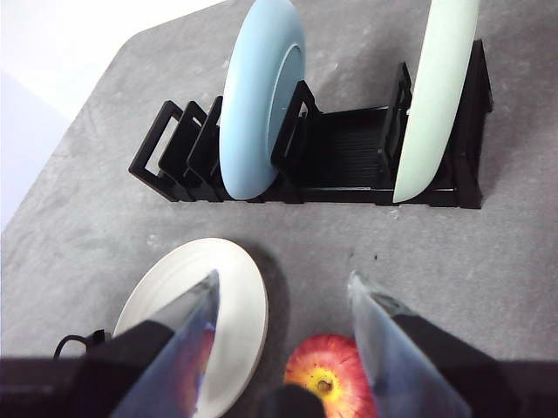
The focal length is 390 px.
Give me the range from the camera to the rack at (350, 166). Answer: Estimated at 16.7 inches.
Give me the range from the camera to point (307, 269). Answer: Estimated at 15.4 inches.
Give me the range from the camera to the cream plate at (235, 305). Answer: Estimated at 16.0 inches.
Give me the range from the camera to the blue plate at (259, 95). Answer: Estimated at 12.2 inches.
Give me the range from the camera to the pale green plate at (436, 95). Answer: Estimated at 8.9 inches.
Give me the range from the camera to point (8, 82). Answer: Estimated at 32.7 inches.
